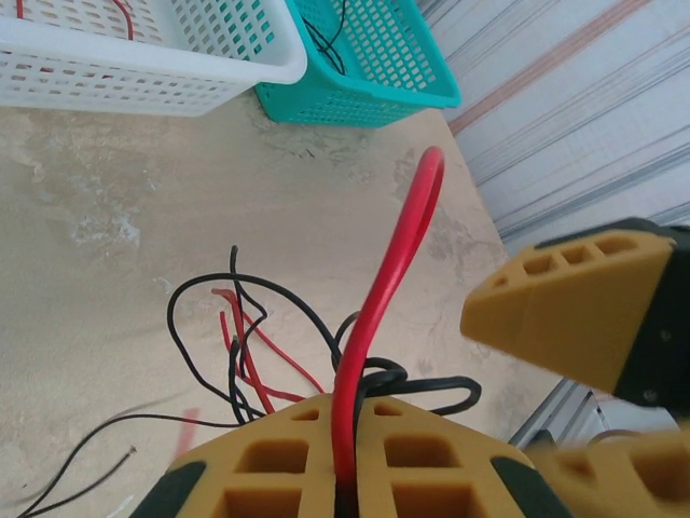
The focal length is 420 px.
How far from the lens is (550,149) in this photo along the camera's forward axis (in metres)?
0.688

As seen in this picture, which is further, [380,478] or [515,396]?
[515,396]

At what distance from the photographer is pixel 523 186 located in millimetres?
724

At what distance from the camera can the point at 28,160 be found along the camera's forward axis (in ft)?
0.855

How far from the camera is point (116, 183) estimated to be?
0.293 metres

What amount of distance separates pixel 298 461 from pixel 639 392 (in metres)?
0.135

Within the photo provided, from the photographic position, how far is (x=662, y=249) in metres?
0.122

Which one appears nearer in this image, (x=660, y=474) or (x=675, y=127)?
(x=660, y=474)

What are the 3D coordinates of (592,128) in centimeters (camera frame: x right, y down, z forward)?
(39.0, -19.7, 64.5)

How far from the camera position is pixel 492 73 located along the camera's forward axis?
0.733 metres

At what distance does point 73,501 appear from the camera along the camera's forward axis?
21.3cm

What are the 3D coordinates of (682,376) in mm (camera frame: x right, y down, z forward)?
(115, 40, 140)

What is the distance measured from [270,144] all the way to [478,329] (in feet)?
1.063

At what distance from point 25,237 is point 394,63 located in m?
0.463

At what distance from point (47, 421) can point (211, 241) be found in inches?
6.12

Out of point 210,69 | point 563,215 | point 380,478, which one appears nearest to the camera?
point 380,478

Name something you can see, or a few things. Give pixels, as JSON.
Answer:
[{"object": "red cable", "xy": [390, 259]}, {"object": "black cable", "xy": [432, 389]}]

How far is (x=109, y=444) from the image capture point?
0.232 m
